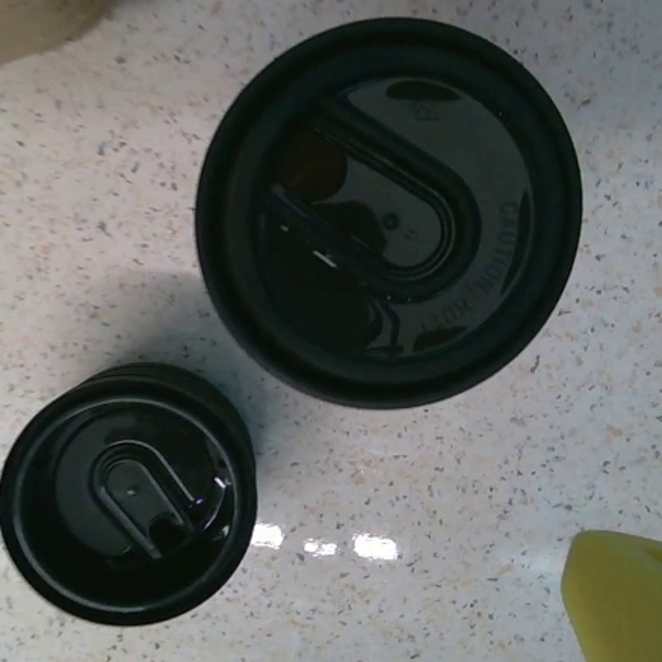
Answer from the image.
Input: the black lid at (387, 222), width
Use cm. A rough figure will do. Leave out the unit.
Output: 9
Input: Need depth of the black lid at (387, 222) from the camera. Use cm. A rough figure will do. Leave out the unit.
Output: 13
